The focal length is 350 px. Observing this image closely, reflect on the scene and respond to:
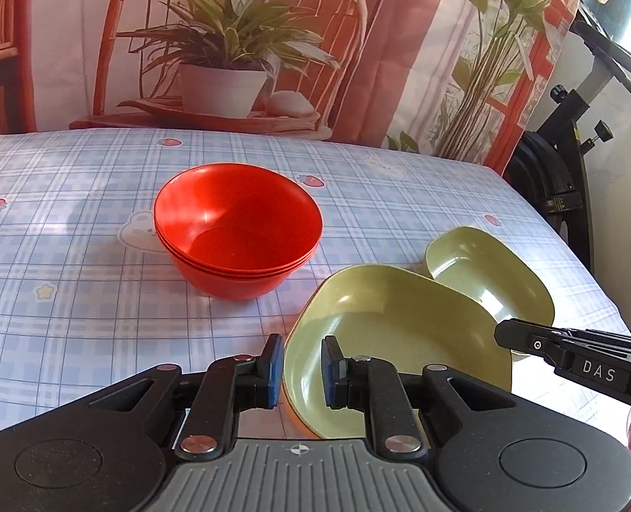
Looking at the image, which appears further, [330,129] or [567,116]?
[567,116]

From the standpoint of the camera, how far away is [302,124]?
0.595 meters

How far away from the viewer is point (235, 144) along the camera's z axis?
424mm

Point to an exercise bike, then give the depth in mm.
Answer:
(571,178), 705 mm

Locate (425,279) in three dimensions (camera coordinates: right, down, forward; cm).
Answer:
(7.7, 1.6, 23.4)

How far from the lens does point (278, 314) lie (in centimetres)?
25.1

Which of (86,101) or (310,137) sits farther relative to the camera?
(310,137)

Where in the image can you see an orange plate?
[301,423]

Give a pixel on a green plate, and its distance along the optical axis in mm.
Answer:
[394, 344], 226 mm

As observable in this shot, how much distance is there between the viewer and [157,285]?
9.37 inches

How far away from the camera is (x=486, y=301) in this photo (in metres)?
0.324

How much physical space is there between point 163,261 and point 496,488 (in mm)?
264

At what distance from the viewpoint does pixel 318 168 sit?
0.426 meters

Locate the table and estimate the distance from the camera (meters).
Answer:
(52,271), 0.213 meters

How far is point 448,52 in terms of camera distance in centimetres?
54.7

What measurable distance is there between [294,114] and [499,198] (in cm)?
38.6

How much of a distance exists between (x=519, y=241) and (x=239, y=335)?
417mm

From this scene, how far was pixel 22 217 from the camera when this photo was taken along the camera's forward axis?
9.37 inches

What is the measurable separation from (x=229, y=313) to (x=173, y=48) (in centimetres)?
42.5

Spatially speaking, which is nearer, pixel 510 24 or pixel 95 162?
pixel 95 162

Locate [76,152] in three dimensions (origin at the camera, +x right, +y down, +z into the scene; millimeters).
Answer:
(-285, -126, 328)
